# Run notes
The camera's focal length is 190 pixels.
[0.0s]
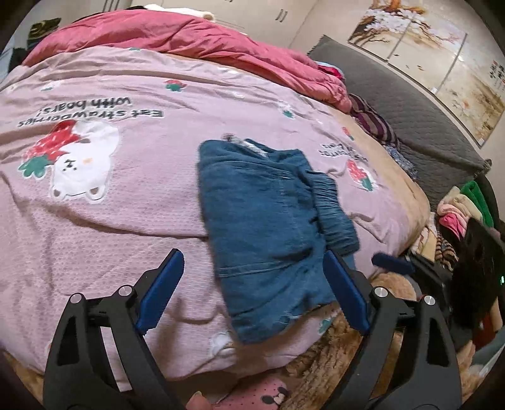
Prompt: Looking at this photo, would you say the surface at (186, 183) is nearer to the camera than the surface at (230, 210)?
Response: No

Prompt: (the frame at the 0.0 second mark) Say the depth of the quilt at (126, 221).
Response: The quilt at (126, 221) lies at roughly 143 mm from the camera.

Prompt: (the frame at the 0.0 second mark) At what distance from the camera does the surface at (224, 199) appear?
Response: The camera is separated from the surface at (224, 199) by 161 mm.

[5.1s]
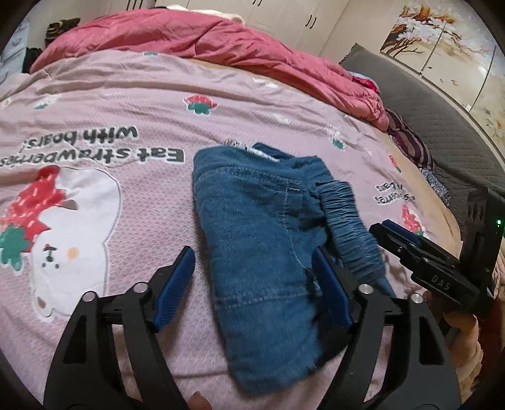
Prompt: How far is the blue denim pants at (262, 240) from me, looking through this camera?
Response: Relative to the camera, the blue denim pants at (262, 240) sit at a depth of 120 mm.

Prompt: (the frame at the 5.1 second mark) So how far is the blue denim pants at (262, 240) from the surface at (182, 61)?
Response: From the blue denim pants at (262, 240) to the surface at (182, 61) it is 446 mm.

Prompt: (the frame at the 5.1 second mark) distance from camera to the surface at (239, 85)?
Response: From where the picture was taken, the surface at (239, 85) is about 393 mm away.

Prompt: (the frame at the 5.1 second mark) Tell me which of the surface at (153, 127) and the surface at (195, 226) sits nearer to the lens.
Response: From the camera's viewpoint, the closer of the surface at (153, 127) and the surface at (195, 226) is the surface at (195, 226).

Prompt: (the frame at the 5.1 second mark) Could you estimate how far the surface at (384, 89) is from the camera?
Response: Relative to the camera, the surface at (384, 89) sits at a depth of 1218 mm.

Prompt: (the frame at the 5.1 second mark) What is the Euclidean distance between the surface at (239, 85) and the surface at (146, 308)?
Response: The surface at (239, 85) and the surface at (146, 308) sit about 456 mm from each other.

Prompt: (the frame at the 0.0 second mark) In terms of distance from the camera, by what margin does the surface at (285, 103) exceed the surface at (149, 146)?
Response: Along the optical axis, the surface at (285, 103) lies beyond the surface at (149, 146) by 298 mm.

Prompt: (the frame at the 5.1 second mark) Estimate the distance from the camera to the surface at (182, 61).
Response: Relative to the camera, the surface at (182, 61) sits at a depth of 345 mm.

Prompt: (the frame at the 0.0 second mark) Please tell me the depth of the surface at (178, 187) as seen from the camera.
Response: The range from the camera to the surface at (178, 187) is 190 mm.

